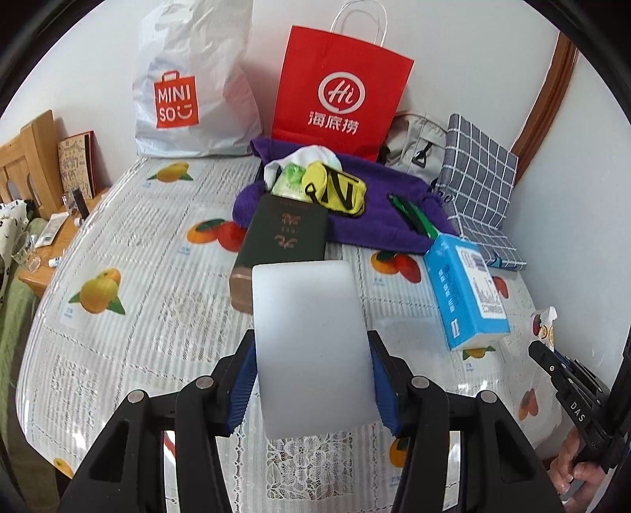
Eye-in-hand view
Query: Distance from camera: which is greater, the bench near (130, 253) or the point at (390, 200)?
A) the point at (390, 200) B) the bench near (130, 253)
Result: A
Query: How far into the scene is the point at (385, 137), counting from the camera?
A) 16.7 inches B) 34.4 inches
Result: A
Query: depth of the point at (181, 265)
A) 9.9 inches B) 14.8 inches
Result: A
